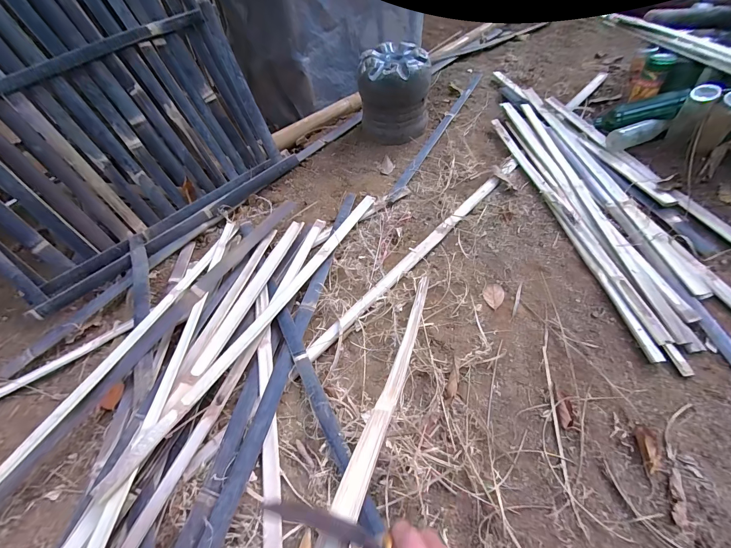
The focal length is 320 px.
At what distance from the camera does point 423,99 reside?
106.1 cm

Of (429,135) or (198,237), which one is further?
(429,135)

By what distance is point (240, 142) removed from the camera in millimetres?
1069

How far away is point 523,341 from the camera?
2.253 ft

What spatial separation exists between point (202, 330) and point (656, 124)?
1.354 metres

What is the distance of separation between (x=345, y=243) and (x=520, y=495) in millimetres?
659

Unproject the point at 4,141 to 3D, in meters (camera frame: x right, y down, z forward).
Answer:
(-0.936, -0.345, 0.825)

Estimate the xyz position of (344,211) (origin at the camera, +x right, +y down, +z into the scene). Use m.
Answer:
(-0.066, -0.191, 0.976)

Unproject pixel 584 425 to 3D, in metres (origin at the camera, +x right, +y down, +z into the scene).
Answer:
(0.404, 0.280, 0.587)

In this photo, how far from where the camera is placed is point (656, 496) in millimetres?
513

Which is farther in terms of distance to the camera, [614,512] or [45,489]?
[45,489]

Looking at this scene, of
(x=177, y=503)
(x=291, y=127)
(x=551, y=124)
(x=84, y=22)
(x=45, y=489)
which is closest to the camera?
(x=177, y=503)

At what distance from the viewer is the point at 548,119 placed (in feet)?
3.518

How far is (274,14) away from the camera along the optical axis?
44.75 inches

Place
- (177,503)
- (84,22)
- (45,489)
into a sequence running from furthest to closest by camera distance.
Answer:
1. (84,22)
2. (45,489)
3. (177,503)

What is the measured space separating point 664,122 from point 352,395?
115.2 cm

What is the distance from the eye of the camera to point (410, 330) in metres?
0.561

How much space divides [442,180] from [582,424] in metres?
0.731

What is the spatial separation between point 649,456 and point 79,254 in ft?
4.851

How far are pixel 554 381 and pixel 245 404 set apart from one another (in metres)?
0.615

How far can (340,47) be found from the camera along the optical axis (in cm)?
133.6

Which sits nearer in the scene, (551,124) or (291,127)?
(551,124)

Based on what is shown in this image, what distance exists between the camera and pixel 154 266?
36.65 inches
